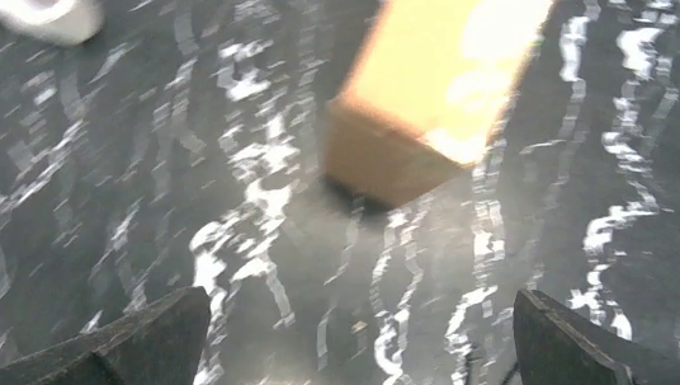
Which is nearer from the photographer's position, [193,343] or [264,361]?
[193,343]

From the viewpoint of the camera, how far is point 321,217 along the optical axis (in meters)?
0.399

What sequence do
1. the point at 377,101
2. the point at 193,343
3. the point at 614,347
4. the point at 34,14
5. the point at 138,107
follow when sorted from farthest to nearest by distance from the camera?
1. the point at 138,107
2. the point at 34,14
3. the point at 377,101
4. the point at 193,343
5. the point at 614,347

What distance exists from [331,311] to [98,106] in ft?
0.717

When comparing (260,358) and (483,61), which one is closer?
(483,61)

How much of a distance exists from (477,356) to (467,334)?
17mm

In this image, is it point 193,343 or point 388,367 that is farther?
point 388,367

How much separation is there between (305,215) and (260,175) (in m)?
0.042

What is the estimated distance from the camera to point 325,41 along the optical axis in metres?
0.415

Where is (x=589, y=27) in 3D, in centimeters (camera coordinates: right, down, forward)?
(19.5, -12.8, 42.3)

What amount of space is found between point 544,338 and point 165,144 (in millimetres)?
339

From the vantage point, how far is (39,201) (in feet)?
1.296

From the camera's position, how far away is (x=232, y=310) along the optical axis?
1.276ft

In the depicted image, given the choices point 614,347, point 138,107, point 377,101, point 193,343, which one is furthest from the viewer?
point 138,107

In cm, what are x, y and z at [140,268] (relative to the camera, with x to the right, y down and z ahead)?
(-13.8, 5.4, 39.1)

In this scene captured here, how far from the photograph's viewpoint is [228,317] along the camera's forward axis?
1.274ft

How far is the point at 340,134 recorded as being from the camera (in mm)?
269

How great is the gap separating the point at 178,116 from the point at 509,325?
283mm

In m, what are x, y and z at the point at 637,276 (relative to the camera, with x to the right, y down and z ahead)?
(0.228, 0.064, 0.399)

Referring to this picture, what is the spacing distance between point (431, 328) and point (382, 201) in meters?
0.099

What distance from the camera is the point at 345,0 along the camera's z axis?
1.377 feet

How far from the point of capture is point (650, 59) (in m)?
0.421

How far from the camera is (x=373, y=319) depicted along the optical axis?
390 millimetres
